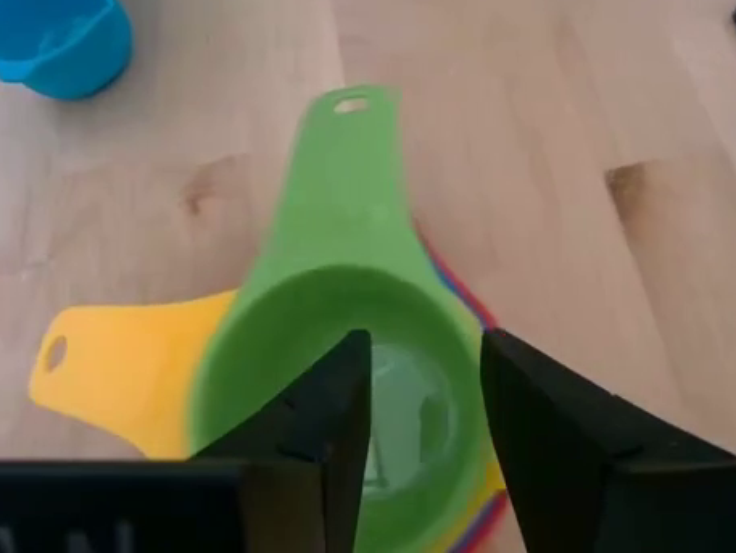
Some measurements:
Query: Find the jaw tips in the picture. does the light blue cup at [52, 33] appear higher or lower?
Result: The light blue cup at [52, 33] is higher in the picture.
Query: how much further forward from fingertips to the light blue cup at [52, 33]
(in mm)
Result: 189 millimetres along the approach axis.
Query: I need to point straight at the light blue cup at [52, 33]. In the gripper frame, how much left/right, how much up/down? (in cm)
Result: Shift 17.7 centimetres to the left and 7.8 centimetres up.
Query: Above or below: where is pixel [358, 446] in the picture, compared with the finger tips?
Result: In the picture, pixel [358, 446] is below the finger tips.
